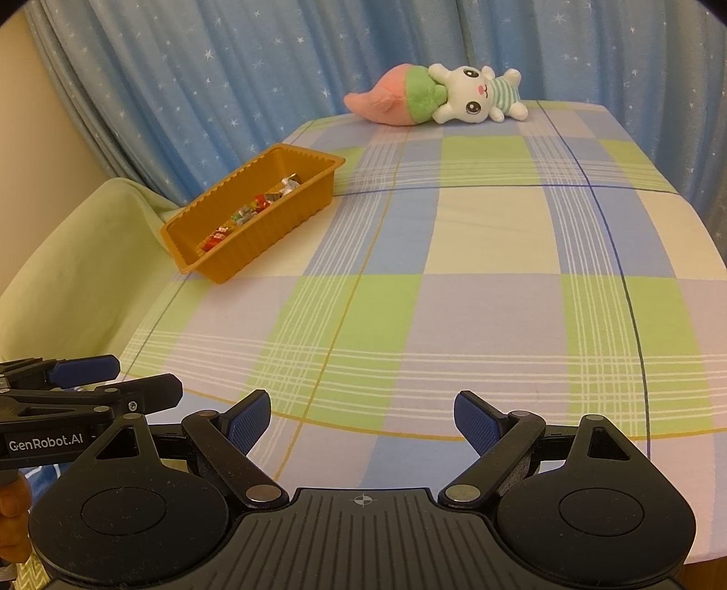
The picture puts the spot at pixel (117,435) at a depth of 67 millimetres.
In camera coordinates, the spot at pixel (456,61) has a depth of 620 millimetres.
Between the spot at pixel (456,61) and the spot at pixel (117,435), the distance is 887 millimetres.
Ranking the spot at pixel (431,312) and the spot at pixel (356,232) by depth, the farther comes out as the spot at pixel (356,232).
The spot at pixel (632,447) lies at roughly 61 millimetres from the camera.
